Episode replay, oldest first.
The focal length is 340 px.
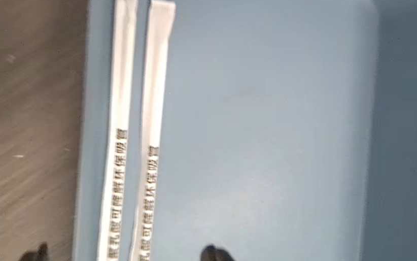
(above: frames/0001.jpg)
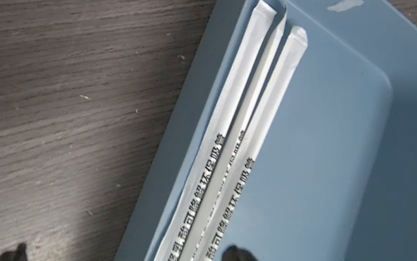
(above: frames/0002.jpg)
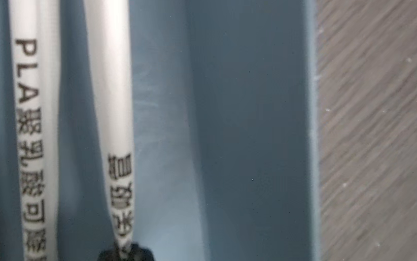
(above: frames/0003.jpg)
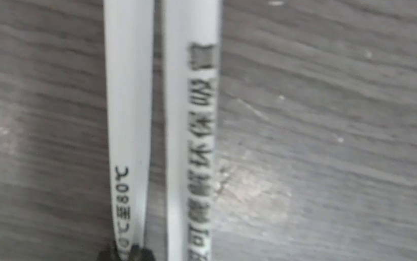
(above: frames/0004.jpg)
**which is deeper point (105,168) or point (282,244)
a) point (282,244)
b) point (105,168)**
a) point (282,244)

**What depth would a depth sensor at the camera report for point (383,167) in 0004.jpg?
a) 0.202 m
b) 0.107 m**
b) 0.107 m

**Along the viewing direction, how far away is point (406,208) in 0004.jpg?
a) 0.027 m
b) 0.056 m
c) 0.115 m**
c) 0.115 m

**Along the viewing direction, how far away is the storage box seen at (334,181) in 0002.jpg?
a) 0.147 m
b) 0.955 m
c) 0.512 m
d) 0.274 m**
d) 0.274 m

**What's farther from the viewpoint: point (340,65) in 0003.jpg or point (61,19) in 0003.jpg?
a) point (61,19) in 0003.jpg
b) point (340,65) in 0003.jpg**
b) point (340,65) in 0003.jpg

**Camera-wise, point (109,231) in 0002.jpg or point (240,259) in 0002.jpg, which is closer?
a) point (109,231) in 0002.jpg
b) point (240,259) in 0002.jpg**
b) point (240,259) in 0002.jpg

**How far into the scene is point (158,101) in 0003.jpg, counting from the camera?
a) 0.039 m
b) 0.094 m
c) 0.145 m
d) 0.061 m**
b) 0.094 m

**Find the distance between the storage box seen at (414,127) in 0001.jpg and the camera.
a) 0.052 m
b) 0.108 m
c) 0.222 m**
c) 0.222 m

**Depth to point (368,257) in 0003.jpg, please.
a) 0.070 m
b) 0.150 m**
b) 0.150 m

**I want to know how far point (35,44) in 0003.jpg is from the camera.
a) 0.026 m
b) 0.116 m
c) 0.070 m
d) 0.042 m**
c) 0.070 m

